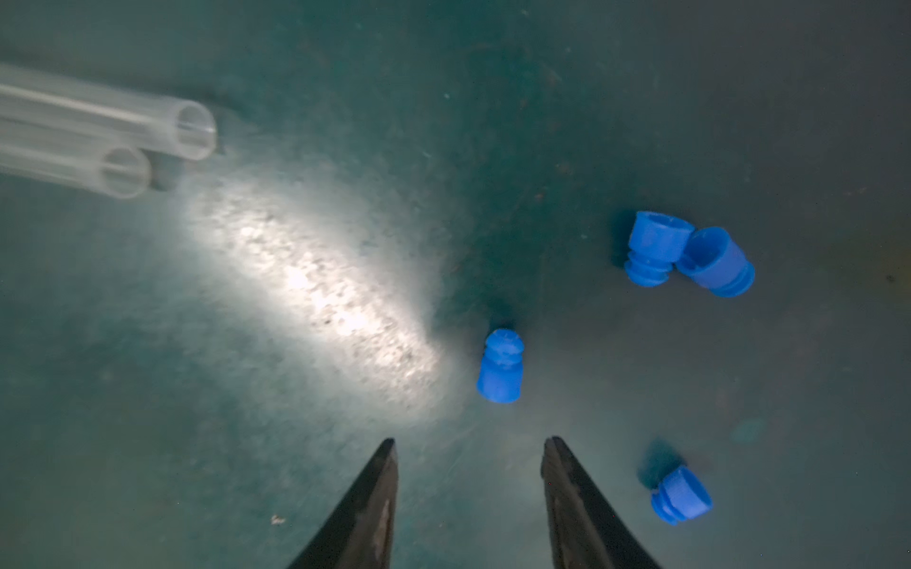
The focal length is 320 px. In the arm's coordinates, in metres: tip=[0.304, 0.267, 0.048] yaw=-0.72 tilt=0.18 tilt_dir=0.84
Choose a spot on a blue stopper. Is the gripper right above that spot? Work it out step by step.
Blue stopper: pixel (501, 364)
Where the gripper would land: (468, 387)
Gap right in the image: about 0.012 m
Gap up in the image: about 0.017 m
Image right, in the arm's axes = (cos(yaw), sin(yaw)) = (cos(-0.72), sin(-0.72)) = (0.752, -0.659)
Image up, in the arm's axes = (-sin(yaw), cos(yaw)) = (0.659, 0.752)
Move = gap right * image right + gap up * image up = 0.012 * (0.752, -0.659) + 0.017 * (0.659, 0.752) = (0.020, 0.005) m
Goal = tip + move = (0.304, 0.267) + (0.020, 0.005) = (0.324, 0.272) m
Length of the move = sqrt(0.020^2 + 0.005^2) = 0.021 m
Lined up (within 0.02 m)? 0.021 >= 0.02, so no
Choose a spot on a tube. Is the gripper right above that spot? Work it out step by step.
Tube: pixel (169, 125)
Where the gripper would land: (468, 387)
Gap right in the image: about -0.094 m
Gap up in the image: about 0.089 m
Image right, in the arm's axes = (cos(yaw), sin(yaw)) = (cos(-0.72), sin(-0.72)) = (0.752, -0.659)
Image up, in the arm's axes = (-sin(yaw), cos(yaw)) = (0.659, 0.752)
Move = gap right * image right + gap up * image up = -0.094 * (0.752, -0.659) + 0.089 * (0.659, 0.752) = (-0.012, 0.129) m
Goal = tip + move = (0.304, 0.267) + (-0.012, 0.129) = (0.292, 0.396) m
Length of the move = sqrt((-0.012)^2 + 0.129^2) = 0.130 m
Lined up (within 0.02 m)? 0.130 >= 0.02, so no
